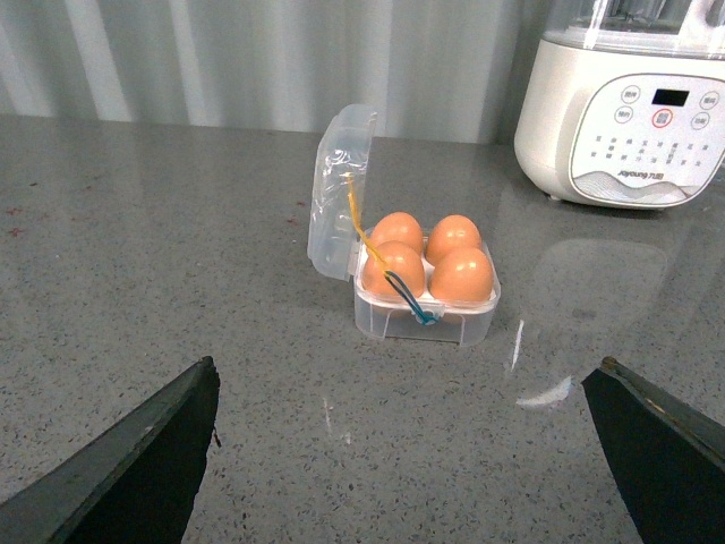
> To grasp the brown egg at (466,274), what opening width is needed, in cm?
4.0 cm.
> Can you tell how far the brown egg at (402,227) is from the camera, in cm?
33.3 cm.
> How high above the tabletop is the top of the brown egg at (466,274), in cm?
5.9 cm.
